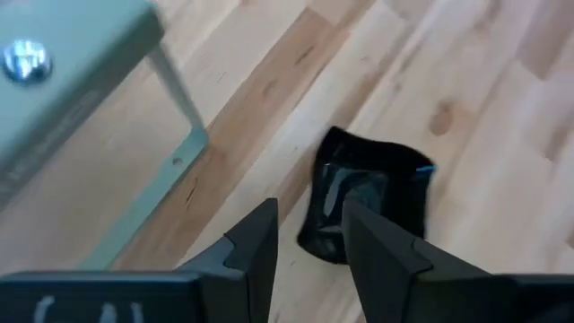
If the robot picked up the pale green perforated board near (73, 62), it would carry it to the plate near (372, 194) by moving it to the right in the frame.
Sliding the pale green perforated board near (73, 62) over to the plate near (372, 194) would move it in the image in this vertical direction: down.
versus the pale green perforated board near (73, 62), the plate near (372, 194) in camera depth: farther
